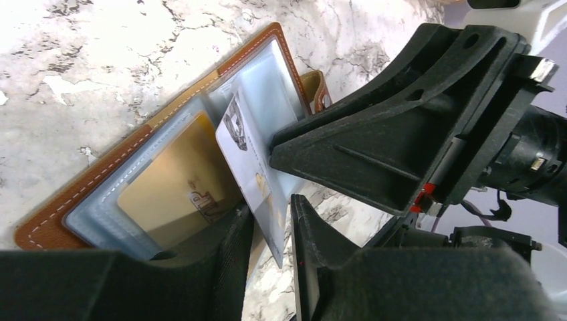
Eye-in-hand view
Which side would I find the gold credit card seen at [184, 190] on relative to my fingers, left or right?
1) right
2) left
2
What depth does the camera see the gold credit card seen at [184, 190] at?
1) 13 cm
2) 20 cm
1
